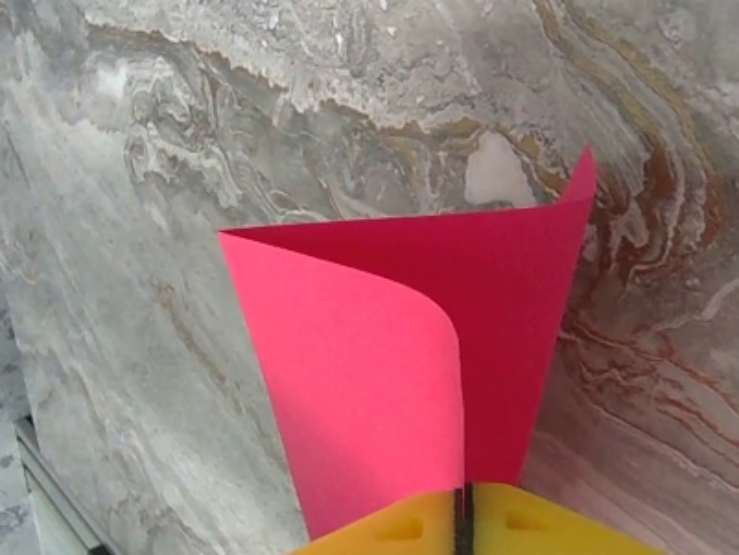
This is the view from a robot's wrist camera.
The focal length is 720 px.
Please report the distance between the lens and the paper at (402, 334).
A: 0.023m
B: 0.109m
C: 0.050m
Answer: B
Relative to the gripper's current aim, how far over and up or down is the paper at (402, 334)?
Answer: 0.009m to the left, then 0.014m up
